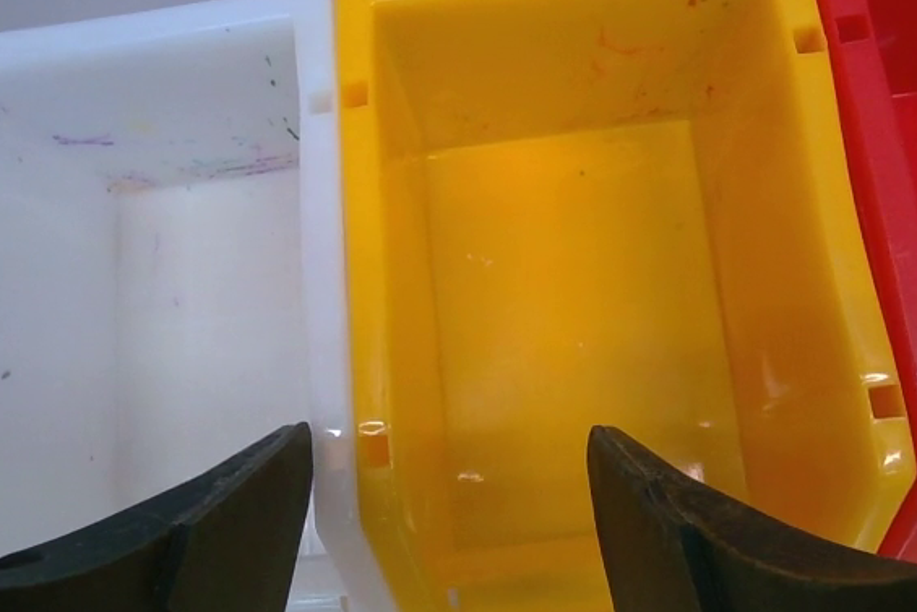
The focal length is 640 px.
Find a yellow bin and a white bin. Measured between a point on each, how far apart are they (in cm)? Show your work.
Yellow bin: at (602, 219), depth: about 22.8 cm
White bin: at (151, 310), depth: about 24.2 cm
Offset across the image: about 17.3 cm
Depth offset = 24.2 - 22.8 = 1.4 cm
Total distance = sqrt(offset across the image^2 + depth offset^2) = sqrt(17.3^2 + 1.4^2) = 17.4 cm
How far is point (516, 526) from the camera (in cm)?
21.5
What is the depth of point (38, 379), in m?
0.202
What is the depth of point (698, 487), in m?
0.102
